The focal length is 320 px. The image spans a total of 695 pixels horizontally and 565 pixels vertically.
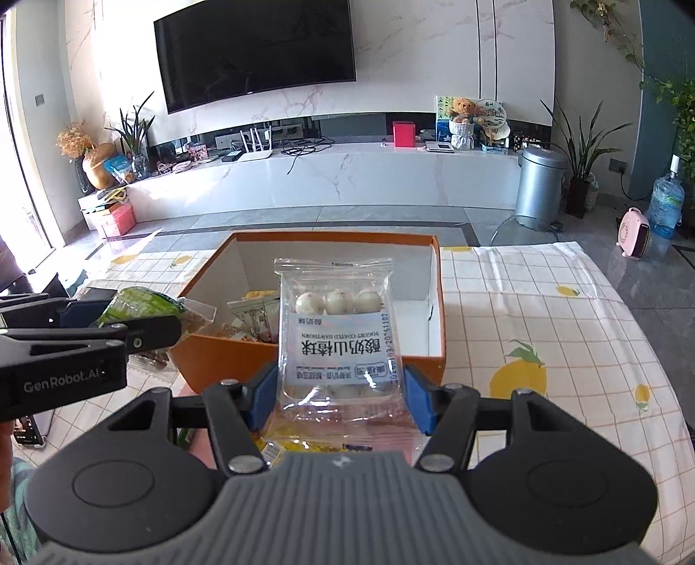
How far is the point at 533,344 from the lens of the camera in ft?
1.29

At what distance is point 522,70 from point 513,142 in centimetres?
46.7

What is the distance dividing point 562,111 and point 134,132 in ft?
9.01

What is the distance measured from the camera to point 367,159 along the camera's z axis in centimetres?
160.6

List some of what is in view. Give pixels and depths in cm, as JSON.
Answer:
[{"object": "checked lemon-print cloth", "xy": [543, 330], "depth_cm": 41.0}, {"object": "green pack", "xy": [143, 307], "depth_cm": 16.5}]

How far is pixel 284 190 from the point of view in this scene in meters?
1.76

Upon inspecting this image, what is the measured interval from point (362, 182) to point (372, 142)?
28.9cm

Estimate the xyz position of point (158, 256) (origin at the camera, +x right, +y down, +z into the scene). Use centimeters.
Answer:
(-44.0, -8.6, 68.3)

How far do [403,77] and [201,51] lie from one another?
1.19m

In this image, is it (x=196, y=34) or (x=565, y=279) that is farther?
(x=196, y=34)

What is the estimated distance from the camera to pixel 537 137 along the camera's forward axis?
5.122 feet

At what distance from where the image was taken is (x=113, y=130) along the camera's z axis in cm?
165.9

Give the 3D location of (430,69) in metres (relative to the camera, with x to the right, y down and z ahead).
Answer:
(0.477, -1.227, 1.441)

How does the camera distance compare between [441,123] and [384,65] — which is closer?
[384,65]

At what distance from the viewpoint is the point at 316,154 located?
163.1 centimetres

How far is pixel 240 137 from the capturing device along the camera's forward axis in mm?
1805

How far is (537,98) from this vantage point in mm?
1411

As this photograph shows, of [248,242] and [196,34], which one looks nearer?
[248,242]
